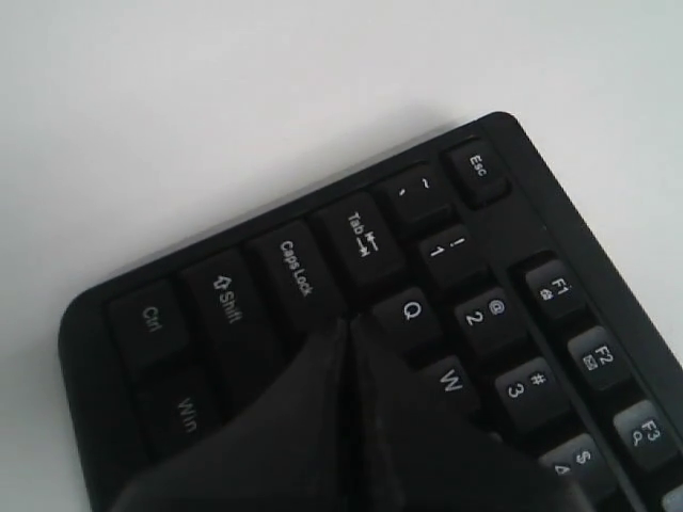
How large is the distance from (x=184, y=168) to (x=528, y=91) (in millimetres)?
114

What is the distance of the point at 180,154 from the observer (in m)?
0.162

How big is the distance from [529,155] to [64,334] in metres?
0.132

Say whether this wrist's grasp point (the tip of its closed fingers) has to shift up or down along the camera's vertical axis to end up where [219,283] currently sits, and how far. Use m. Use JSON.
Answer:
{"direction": "up", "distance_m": 0.021}

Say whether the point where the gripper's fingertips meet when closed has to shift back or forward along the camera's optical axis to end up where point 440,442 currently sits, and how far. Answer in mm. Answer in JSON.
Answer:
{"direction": "back", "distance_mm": 55}

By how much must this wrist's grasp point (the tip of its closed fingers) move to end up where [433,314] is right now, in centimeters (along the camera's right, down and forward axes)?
(2.2, -1.4, 1.1)

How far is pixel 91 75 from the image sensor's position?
170 millimetres

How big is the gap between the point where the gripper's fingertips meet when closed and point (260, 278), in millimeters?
35

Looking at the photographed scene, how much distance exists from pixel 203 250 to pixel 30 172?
63 mm

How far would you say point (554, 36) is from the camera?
0.183 m

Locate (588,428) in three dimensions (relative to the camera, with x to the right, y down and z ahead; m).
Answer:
(0.058, 0.045, 0.124)

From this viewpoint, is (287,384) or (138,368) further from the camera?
(138,368)

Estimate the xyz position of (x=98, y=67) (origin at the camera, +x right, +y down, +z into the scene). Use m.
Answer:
(-0.078, -0.054, 0.171)

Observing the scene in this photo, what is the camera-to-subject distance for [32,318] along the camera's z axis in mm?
144

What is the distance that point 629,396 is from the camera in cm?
12.5

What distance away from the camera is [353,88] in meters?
0.173

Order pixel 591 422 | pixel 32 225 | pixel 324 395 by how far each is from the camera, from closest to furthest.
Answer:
pixel 324 395
pixel 591 422
pixel 32 225

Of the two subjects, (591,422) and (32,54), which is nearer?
(591,422)

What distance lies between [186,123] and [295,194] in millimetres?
42

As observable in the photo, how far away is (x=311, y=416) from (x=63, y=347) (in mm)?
89

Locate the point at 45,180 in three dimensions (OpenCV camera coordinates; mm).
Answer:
(-88, -16, 158)

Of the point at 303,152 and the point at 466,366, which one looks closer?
the point at 466,366

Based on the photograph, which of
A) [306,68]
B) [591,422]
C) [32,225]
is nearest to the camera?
[591,422]

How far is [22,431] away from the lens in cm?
13.5

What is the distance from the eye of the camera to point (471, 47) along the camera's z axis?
0.591ft

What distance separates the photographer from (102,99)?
167 mm

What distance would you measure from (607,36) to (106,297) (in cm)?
18.1
